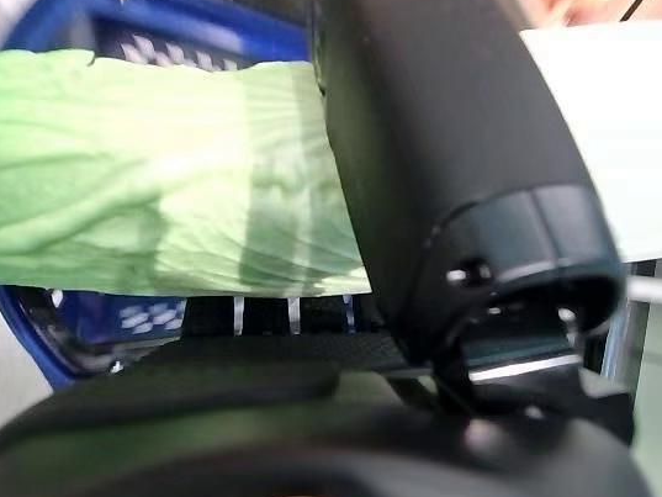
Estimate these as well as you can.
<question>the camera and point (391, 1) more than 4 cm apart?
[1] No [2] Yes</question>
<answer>2</answer>
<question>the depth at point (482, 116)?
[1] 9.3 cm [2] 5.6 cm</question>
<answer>2</answer>
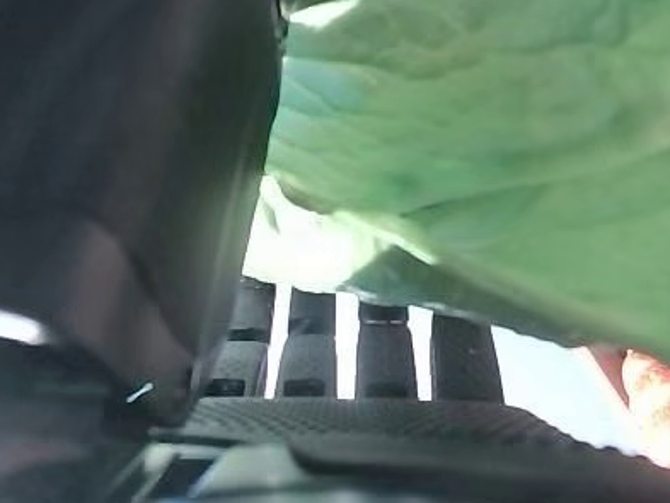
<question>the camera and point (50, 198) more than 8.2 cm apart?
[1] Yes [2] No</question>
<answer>2</answer>
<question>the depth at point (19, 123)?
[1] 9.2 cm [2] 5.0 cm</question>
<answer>2</answer>
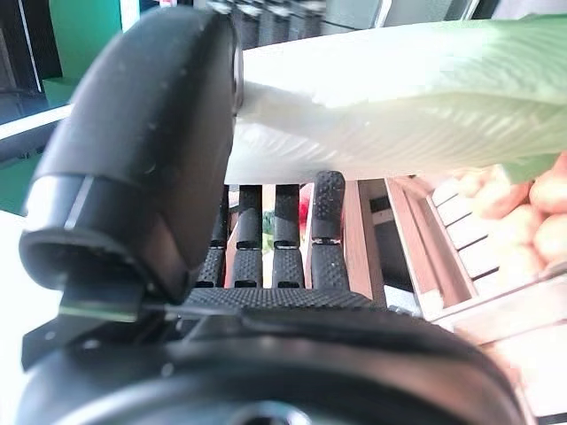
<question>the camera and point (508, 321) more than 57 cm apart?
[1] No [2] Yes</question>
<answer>1</answer>
